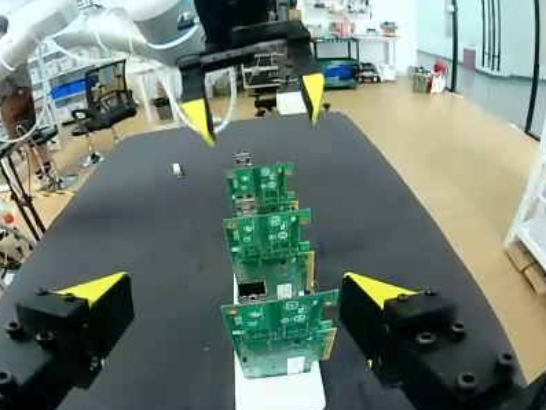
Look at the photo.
From the camera's point of view, which is nearer: the point at column 402, row 297 or the point at column 486, row 207?
The point at column 402, row 297
Between the point at column 486, row 207 and the point at column 476, row 120, how far is it?
Roughly 1.726 m
From where the camera is, is the point at column 255, row 143 the more distant one compared to the point at column 476, row 120? (Y/N)
N
i need the depth for the point at column 116, row 174
Roughly 0.609 m
Give the depth of the point at column 383, row 263 relative to the camera.
Roughly 0.348 m
2 m: is the point at column 25, row 205 farther than that from the camera? (Y/N)
N
Give an estimate of the distance between the point at column 255, row 143 and the point at column 25, row 205.
Roughly 1.429 m
Next, the distance between the point at column 402, row 297 and the point at column 383, row 263.
Roughly 0.291 m
